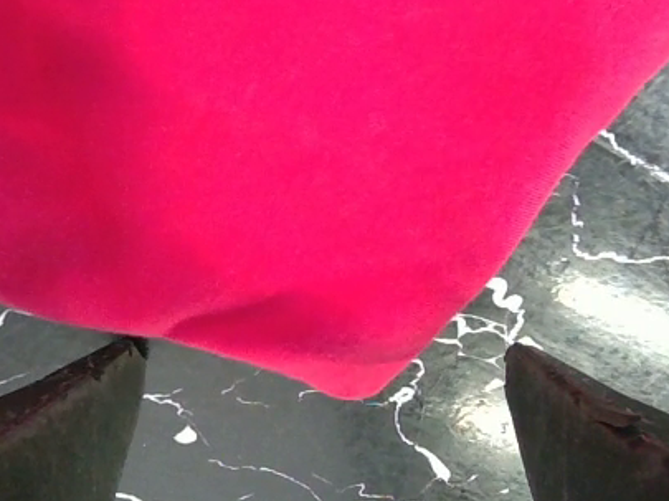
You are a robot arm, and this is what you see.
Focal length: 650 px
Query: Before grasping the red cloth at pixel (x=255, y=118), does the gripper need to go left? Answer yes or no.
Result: yes
